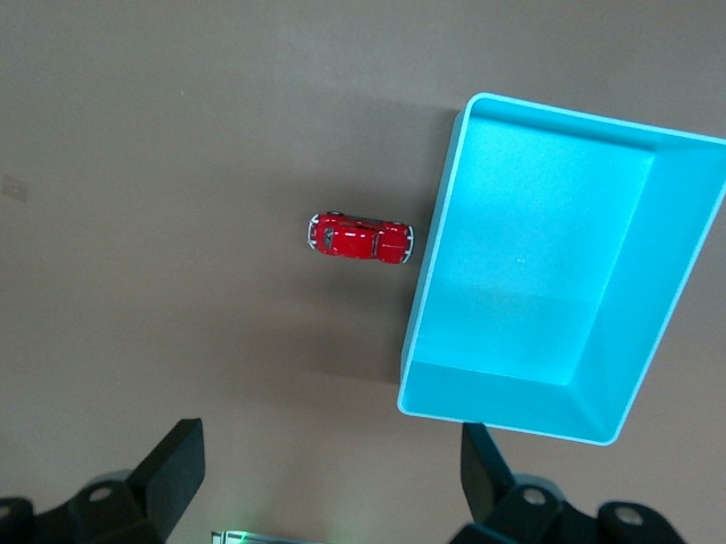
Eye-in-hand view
1. From where this photo was taken, how far away is the box at pixel (534, 409) (centimetres)? Answer in a sentence.
Measured from the camera, the box at pixel (534, 409) is 50.8 centimetres away.
2. If you measured straight from the toy at pixel (360, 236) to the box at pixel (534, 409) with a ruler, what would you get (centimetres)? Answer in a sentence.
distance from the toy at pixel (360, 236) to the box at pixel (534, 409) is roughly 28.7 centimetres
3. distance from camera to the surface at (398, 235) (centimetres)? Answer in a sentence.
From the lens, the surface at (398, 235) is about 47.3 centimetres away.
4. Figure out whether the surface at (625, 473) or the toy at pixel (360, 236) is nearer the camera. Answer in a sentence.
Of the two, the toy at pixel (360, 236) and the surface at (625, 473), the one nearest the camera is the toy at pixel (360, 236).
5. how far between the surface at (537, 367) and the surface at (398, 235)
Use centimetres. Answer in a sentence.
Between the surface at (537, 367) and the surface at (398, 235), the distance is 25.5 centimetres.
6. Work out how far the surface at (625, 473) is from the surface at (680, 221). Use centimetres. Answer in a sentence.
Measured in 3D, the distance from the surface at (625, 473) to the surface at (680, 221) is 37.7 centimetres.
